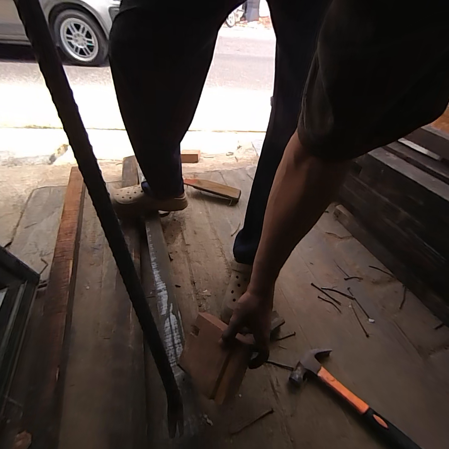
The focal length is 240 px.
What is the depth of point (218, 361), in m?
0.417
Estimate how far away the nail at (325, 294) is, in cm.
74.7
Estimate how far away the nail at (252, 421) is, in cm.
50.8
